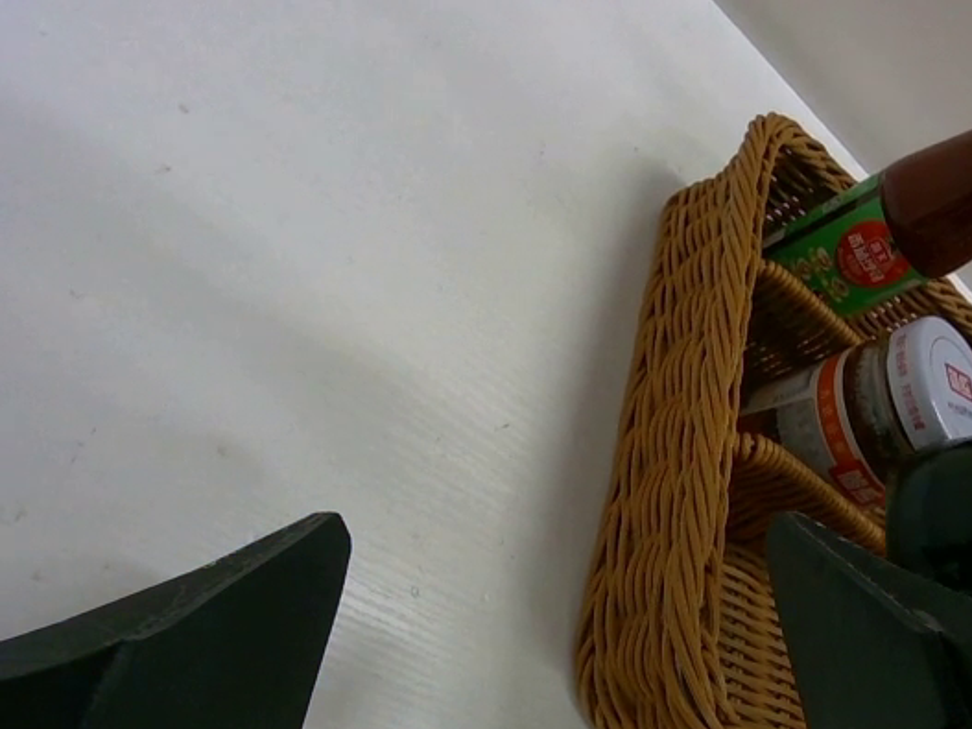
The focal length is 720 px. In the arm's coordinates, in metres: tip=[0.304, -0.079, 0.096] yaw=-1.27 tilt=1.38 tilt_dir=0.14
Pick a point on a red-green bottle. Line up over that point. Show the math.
Red-green bottle: pixel (969, 191)
Going straight down, the gripper lands at: (380, 603)
Error right in the picture ≈ 0.159 m
Error up in the picture ≈ 0.154 m
Picture right, in the arm's axes = (cos(yaw), sin(yaw)) = (cos(-1.27), sin(-1.27)) = (0.296, -0.955)
Picture up, in the arm's axes = (-sin(yaw), cos(yaw)) = (0.955, 0.296)
Move = error right × picture right + error up × picture up = 0.159 × (0.296, -0.955) + 0.154 × (0.955, 0.296) = (0.194, -0.106) m
Target = tip + move = (0.304, -0.079) + (0.194, -0.106) = (0.498, -0.185) m
Length of the move = √(0.194² + (-0.106)²) = 0.221 m
Lined up before moving (within 0.02 m)? 0.221 ≥ 0.02, so no
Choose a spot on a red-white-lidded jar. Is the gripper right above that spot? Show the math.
Red-white-lidded jar: pixel (904, 394)
Going straight down, the gripper lands at: (380, 603)
Error right in the picture ≈ 0.132 m
Error up in the picture ≈ 0.069 m
Picture right, in the arm's axes = (cos(yaw), sin(yaw)) = (cos(-1.27), sin(-1.27)) = (0.296, -0.955)
Picture up, in the arm's axes = (-sin(yaw), cos(yaw)) = (0.955, 0.296)
Move = error right × picture right + error up × picture up = 0.132 × (0.296, -0.955) + 0.069 × (0.955, 0.296) = (0.105, -0.106) m
Target = tip + move = (0.304, -0.079) + (0.105, -0.106) = (0.409, -0.185) m
Length of the move = √(0.105² + (-0.106)²) = 0.149 m
Lined up (within 0.02 m)? 0.149 ≥ 0.02, so no
